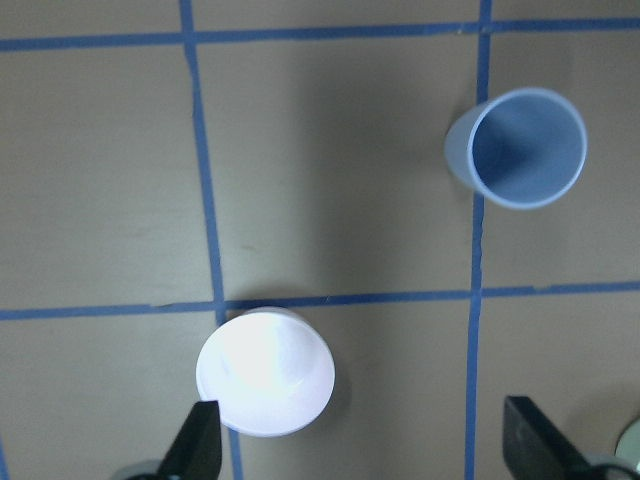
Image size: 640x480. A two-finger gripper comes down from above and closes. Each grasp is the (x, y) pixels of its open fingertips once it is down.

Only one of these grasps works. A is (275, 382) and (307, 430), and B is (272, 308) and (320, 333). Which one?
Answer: A

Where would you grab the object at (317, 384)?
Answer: [[295, 363], [343, 371]]

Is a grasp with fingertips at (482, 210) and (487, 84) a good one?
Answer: Yes

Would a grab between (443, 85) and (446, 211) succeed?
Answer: No

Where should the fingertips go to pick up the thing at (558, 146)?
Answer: [[501, 211], [521, 82]]

